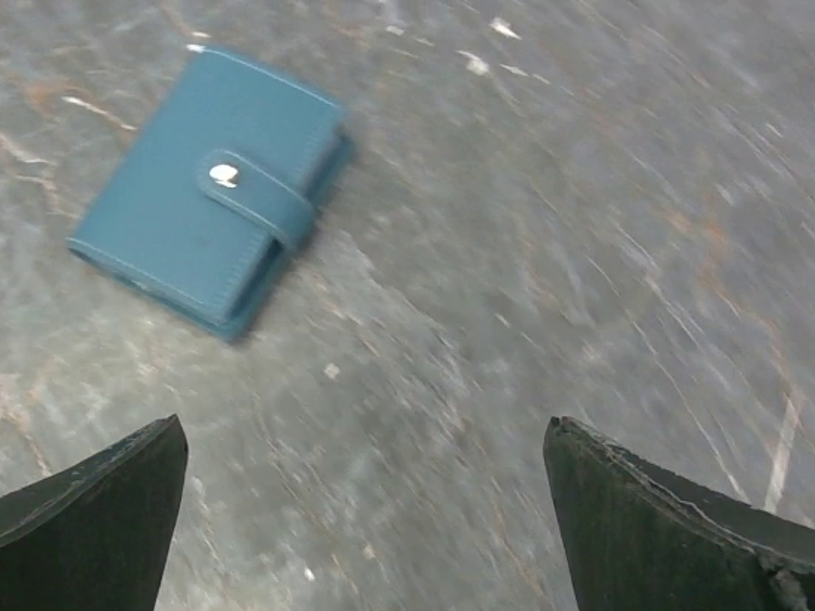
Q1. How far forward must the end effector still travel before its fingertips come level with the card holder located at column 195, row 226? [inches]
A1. About 4.5 inches.

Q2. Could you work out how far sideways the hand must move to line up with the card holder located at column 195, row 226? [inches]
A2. About 2.6 inches to the left, I think.

